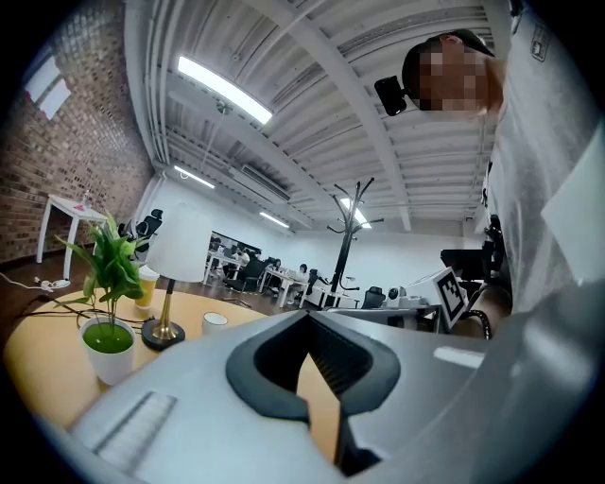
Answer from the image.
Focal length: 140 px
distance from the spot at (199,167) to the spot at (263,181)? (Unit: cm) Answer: approximately 265.2 centimeters
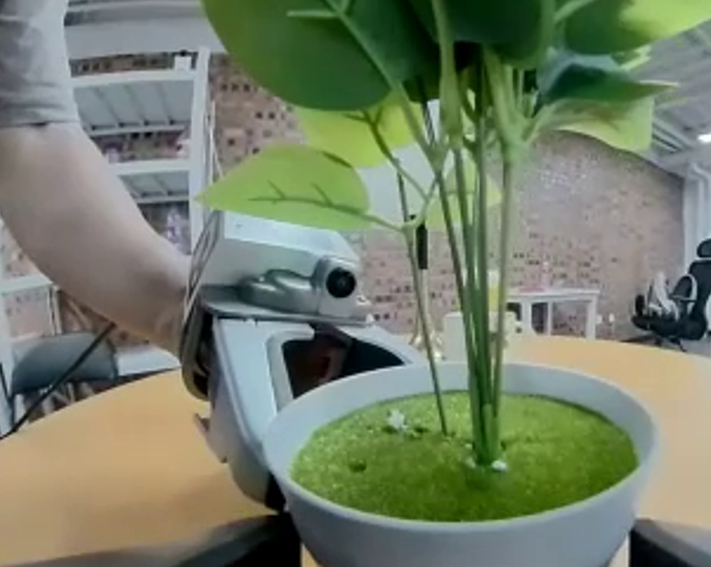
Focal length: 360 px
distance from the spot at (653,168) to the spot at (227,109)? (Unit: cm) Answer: approximately 471.0 centimeters
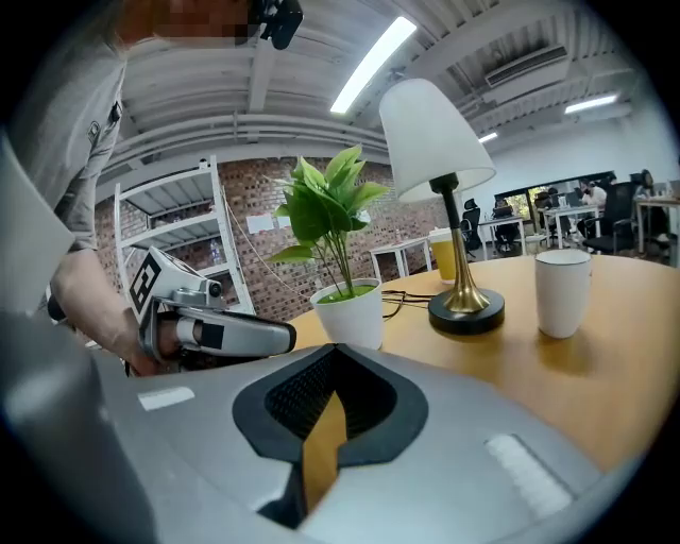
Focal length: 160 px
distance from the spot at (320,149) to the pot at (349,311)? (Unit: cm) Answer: approximately 286.4 centimeters
